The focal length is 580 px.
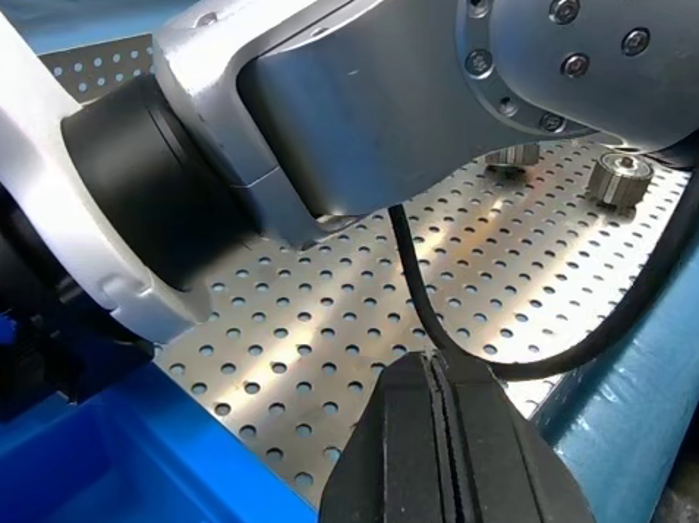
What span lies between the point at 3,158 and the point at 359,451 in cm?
8.4

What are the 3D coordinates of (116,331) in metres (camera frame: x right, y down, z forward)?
(-0.051, 0.015, 0.128)

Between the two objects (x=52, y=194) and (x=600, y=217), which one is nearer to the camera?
(x=52, y=194)

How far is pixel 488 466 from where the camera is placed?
2.60 inches

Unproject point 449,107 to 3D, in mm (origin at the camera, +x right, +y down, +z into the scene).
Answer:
(21, -32, 123)

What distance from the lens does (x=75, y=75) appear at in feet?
1.409

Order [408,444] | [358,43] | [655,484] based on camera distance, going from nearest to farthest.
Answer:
[408,444]
[358,43]
[655,484]

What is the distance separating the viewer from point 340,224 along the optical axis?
0.136 metres

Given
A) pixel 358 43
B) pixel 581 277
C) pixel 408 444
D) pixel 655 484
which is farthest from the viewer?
pixel 581 277

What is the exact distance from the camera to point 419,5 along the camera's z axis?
0.110 metres

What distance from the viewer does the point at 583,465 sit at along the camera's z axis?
0.724 ft

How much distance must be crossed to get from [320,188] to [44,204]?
0.054 metres

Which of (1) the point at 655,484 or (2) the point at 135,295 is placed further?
(1) the point at 655,484

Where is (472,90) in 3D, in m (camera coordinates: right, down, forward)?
(0.026, -0.036, 0.123)

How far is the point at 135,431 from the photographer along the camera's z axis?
162mm

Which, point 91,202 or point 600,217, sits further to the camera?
point 600,217

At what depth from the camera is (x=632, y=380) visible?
10.08 inches

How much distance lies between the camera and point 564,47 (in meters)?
0.114

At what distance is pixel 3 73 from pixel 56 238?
3.1cm

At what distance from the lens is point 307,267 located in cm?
30.4

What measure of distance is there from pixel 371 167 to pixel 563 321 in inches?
7.81

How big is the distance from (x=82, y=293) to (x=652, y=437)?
0.225 m
